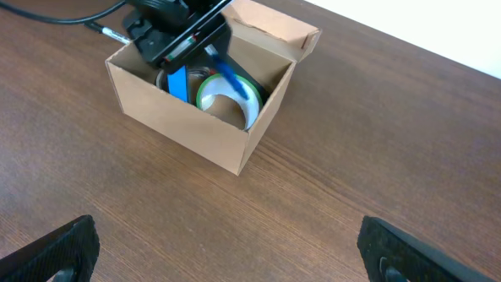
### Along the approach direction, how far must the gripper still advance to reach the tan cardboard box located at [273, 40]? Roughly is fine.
41 cm

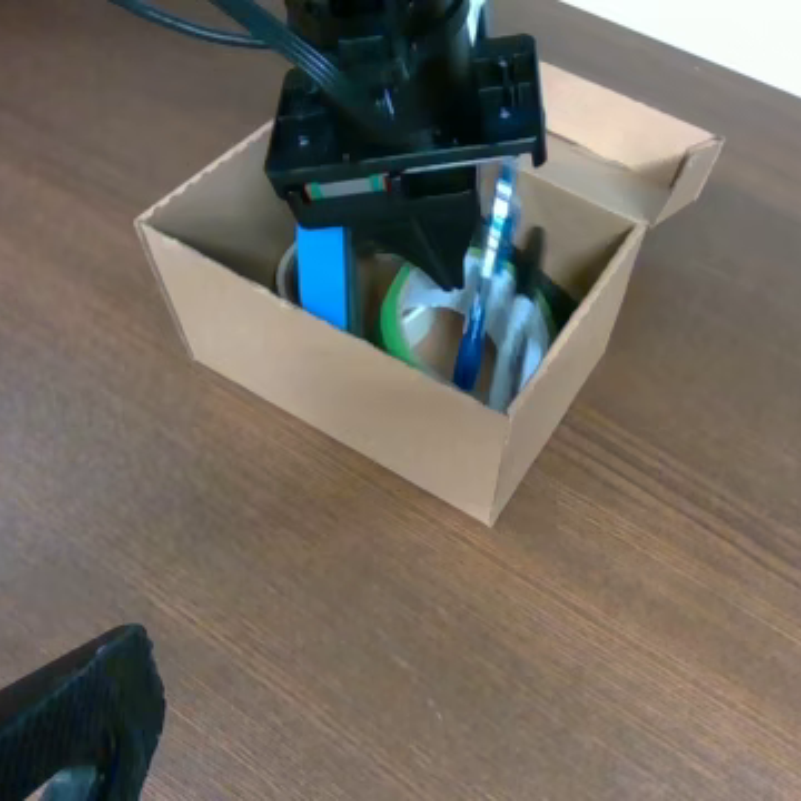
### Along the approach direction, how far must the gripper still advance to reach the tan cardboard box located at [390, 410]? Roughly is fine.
22 cm

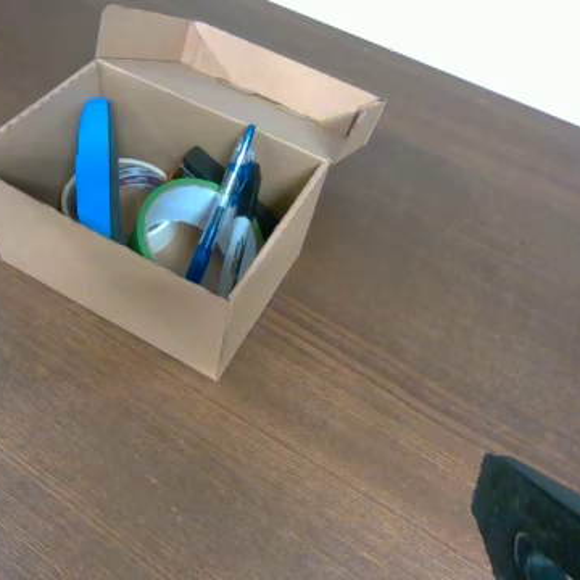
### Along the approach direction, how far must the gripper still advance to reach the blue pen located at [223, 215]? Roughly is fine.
27 cm

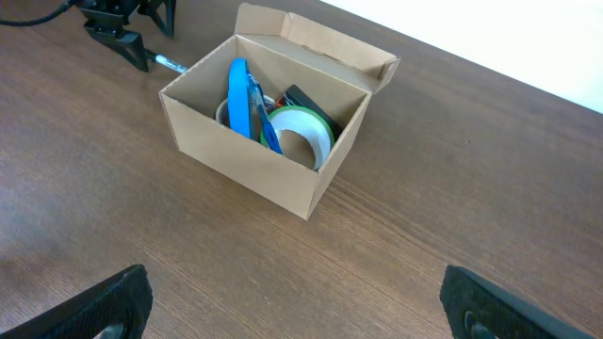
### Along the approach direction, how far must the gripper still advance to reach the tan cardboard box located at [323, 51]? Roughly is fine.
44 cm

